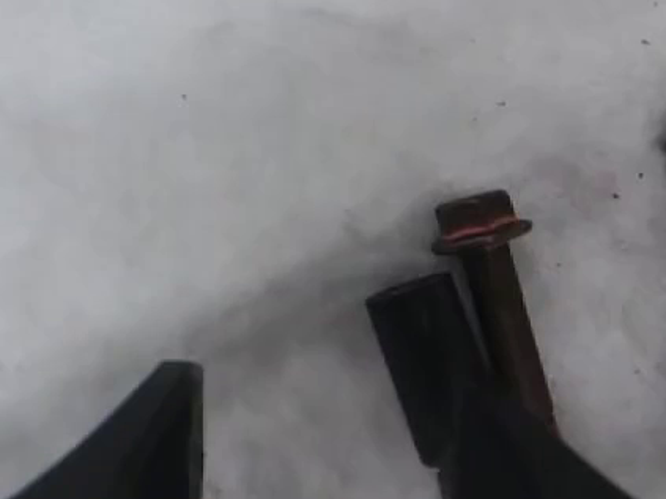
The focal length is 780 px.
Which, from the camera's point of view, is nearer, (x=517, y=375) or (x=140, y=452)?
(x=140, y=452)

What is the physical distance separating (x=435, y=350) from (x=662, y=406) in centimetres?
5.6

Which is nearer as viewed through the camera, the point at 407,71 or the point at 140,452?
the point at 140,452

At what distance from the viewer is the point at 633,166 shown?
0.563 feet

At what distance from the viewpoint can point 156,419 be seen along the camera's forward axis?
0.095 metres

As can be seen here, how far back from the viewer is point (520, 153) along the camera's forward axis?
0.550ft

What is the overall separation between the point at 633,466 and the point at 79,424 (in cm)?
11.3

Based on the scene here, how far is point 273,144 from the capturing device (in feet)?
0.522

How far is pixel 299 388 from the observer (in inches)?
6.19

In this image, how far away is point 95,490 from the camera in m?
0.080

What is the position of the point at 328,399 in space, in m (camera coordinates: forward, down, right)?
(0.158, 0.030, -0.001)

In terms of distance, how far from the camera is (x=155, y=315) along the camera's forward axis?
0.153m

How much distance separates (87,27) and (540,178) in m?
0.100

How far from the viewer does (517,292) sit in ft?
0.517

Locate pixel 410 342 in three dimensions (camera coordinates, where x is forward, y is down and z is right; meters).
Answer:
(0.150, 0.018, 0.015)

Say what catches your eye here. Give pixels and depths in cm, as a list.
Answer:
- loose sleeve (422,362): 15.0 cm
- bench (49,104): 15.2 cm

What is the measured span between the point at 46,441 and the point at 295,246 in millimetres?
60
